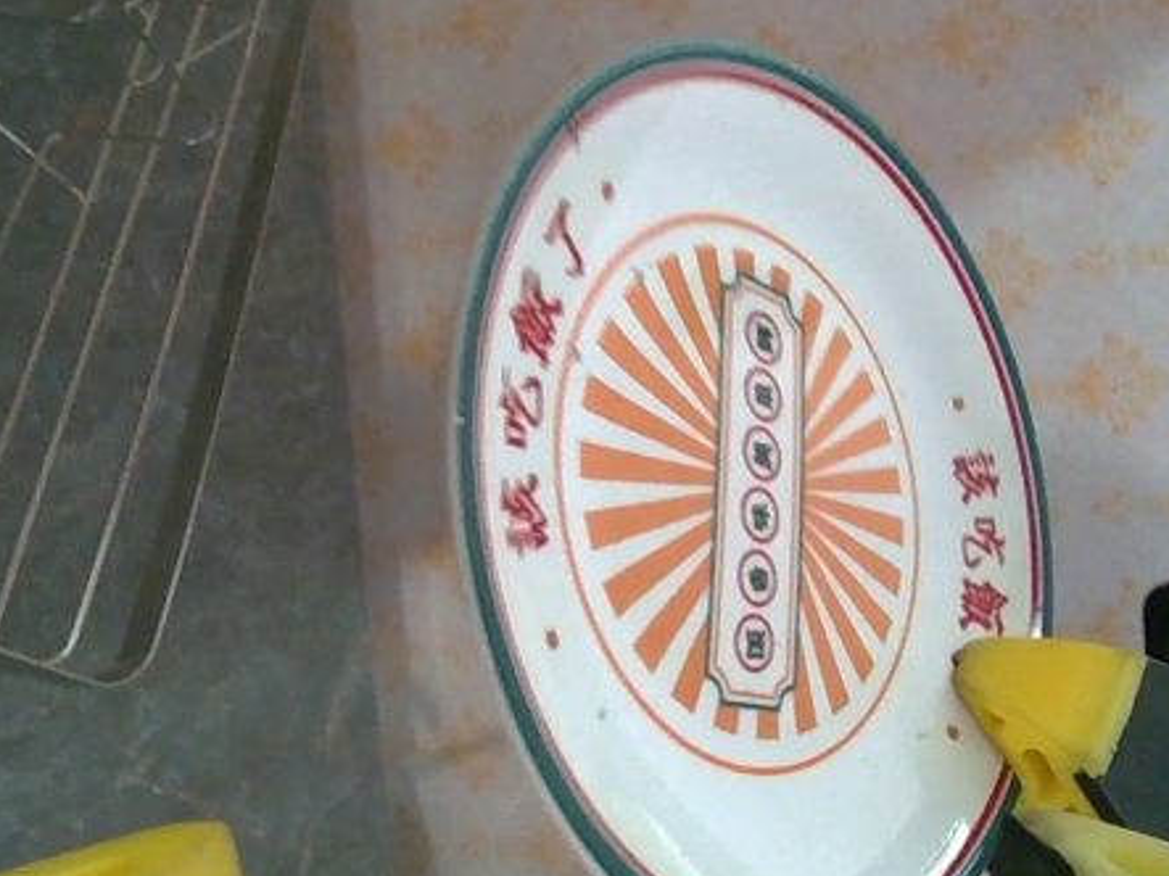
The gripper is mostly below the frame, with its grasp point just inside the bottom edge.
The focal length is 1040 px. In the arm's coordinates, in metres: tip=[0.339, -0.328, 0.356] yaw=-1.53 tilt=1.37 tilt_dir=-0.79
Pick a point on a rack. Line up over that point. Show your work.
Rack: at (19, 241)
Where the gripper would land: left of the picture
Gap right in the picture: about 0.209 m
Gap up in the picture: about 0.228 m
Picture right, in the arm's axes = (cos(yaw), sin(yaw)) = (cos(-1.53), sin(-1.53)) = (0.041, -0.999)
Picture up, in the arm's axes = (-sin(yaw), cos(yaw)) = (0.999, 0.041)
Move = gap right * picture right + gap up * picture up = 0.209 * (0.041, -0.999) + 0.228 * (0.999, 0.041) = (0.236, -0.199) m
Goal = tip + move = (0.339, -0.328) + (0.236, -0.199) = (0.575, -0.527) m
Distance to move = sqrt(0.236^2 + (-0.199)^2) = 0.309 m
Already lined up (within 0.02 m)? 0.309 >= 0.02, so no
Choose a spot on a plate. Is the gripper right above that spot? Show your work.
Plate: at (745, 507)
Where the gripper would land: left of the picture
Gap right in the picture: about 0.103 m
Gap up in the picture: about 0.059 m
Picture right, in the arm's axes = (cos(yaw), sin(yaw)) = (cos(-1.53), sin(-1.53)) = (0.041, -0.999)
Picture up, in the arm's axes = (-sin(yaw), cos(yaw)) = (0.999, 0.041)
Move = gap right * picture right + gap up * picture up = 0.103 * (0.041, -0.999) + 0.059 * (0.999, 0.041) = (0.063, -0.100) m
Goal = tip + move = (0.339, -0.328) + (0.063, -0.100) = (0.402, -0.428) m
Distance to move = sqrt(0.063^2 + (-0.100)^2) = 0.118 m
Lined up (within 0.02 m)? 0.118 >= 0.02, so no
